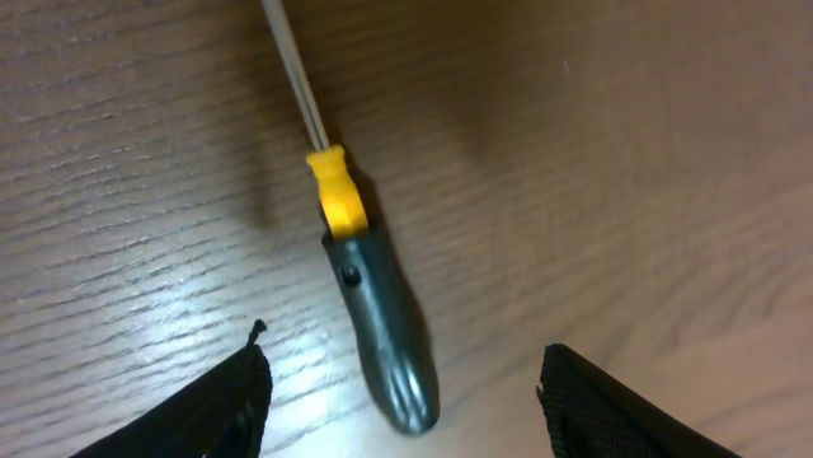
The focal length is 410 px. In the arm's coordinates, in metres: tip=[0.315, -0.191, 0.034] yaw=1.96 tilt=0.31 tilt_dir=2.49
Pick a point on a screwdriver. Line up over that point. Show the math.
Screwdriver: at (382, 307)
Where the gripper would land: (377, 322)
Gap right in the picture: about 0.002 m
Gap up in the picture: about 0.005 m
Picture right, in the arm's axes = (cos(yaw), sin(yaw)) = (cos(1.96), sin(1.96)) = (-0.379, 0.925)
Picture up, in the arm's axes = (-sin(yaw), cos(yaw)) = (-0.925, -0.379)
Move = gap right * picture right + gap up * picture up = 0.002 * (-0.379, 0.925) + 0.005 * (-0.925, -0.379) = (-0.005, 0.000) m
New position = tip + move = (0.315, -0.191) + (-0.005, 0.000) = (0.310, -0.191) m
Distance to move = sqrt((-0.005)^2 + 0.000^2) = 0.005 m
Lined up to begin with (within 0.02 m)? 0.005 < 0.02, so yes
